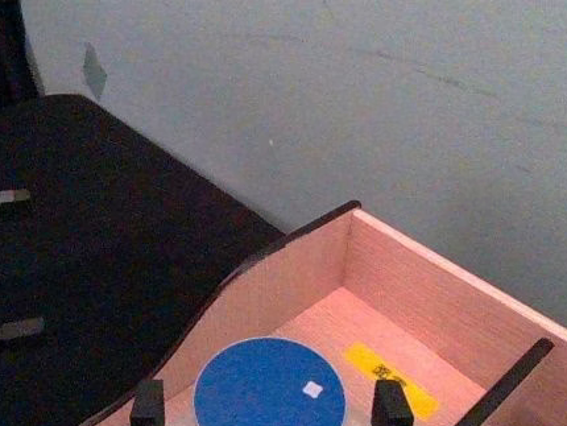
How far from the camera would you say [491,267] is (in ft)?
1.107

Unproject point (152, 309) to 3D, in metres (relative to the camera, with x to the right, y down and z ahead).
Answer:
(-0.103, 0.075, 0.396)

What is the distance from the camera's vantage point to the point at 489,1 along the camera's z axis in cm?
27.4

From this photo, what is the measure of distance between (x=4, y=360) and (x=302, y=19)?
31.9 centimetres

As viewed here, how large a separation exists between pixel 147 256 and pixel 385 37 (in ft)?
0.859

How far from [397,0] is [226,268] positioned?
240 millimetres

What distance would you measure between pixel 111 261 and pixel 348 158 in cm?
21.8

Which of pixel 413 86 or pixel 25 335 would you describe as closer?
pixel 25 335

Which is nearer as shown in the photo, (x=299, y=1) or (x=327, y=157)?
(x=299, y=1)

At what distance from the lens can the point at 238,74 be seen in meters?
0.448

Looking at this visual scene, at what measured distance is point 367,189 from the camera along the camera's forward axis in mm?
390

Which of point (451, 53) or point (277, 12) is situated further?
point (277, 12)

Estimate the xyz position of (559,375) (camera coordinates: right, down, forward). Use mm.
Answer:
(112, 66, 216)

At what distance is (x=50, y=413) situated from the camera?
1.042ft

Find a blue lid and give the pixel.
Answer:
[268, 402]

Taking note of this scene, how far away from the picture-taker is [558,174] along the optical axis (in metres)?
0.283

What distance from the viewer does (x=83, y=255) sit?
1.457 ft

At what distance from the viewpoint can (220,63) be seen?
459mm
